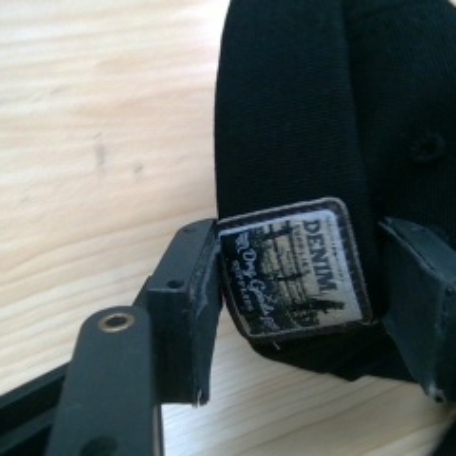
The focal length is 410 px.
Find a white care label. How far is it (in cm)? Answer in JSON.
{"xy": [295, 295], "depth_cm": 9.6}
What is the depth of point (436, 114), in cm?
10.0
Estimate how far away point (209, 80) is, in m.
0.31
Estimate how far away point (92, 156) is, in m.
0.25
